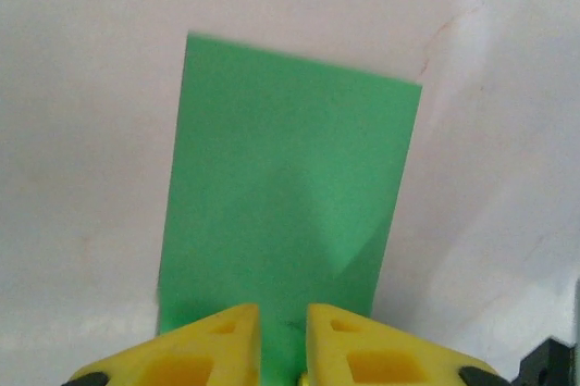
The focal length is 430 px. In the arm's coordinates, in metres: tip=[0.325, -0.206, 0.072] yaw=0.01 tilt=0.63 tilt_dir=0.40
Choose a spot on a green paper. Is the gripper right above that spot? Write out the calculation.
Green paper: pixel (291, 148)
Going straight down, the gripper lands at: (187, 244)
Gap right in the picture ≈ 0.039 m
Gap up in the picture ≈ 0.028 m
Picture right, in the arm's axes = (cos(yaw), sin(yaw)) = (cos(0.01), sin(0.01)) = (1.000, 0.010)
Picture up, in the arm's axes = (-sin(yaw), cos(yaw)) = (-0.010, 1.000)
Move = gap right × picture right + gap up × picture up = 0.039 × (1.000, 0.010) + 0.028 × (-0.010, 1.000) = (0.039, 0.028) m
Goal = tip + move = (0.325, -0.206) + (0.039, 0.028) = (0.364, -0.178) m
Distance to move = √(0.039² + 0.028²) = 0.048 m
Lined up (within 0.02 m)? 0.048 ≥ 0.02, so no
